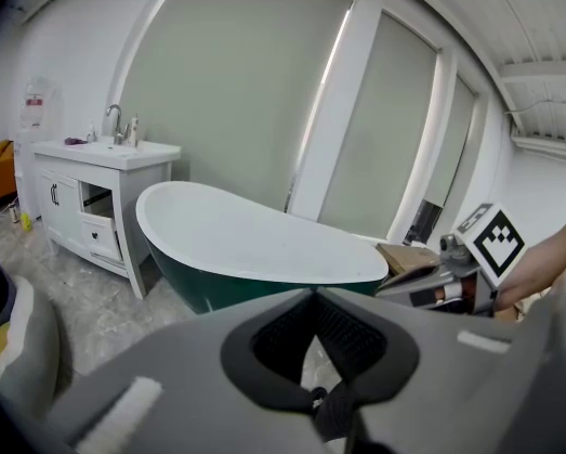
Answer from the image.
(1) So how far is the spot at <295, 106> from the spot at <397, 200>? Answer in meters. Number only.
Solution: 1.208
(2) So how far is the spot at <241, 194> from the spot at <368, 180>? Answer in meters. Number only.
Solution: 1.010
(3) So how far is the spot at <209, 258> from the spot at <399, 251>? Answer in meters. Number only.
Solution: 1.212
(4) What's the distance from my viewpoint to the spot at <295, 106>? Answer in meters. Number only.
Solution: 0.958
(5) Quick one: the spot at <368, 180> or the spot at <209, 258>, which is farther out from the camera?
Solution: spot at <368, 180>
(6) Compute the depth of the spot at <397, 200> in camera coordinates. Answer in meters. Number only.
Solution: 1.282
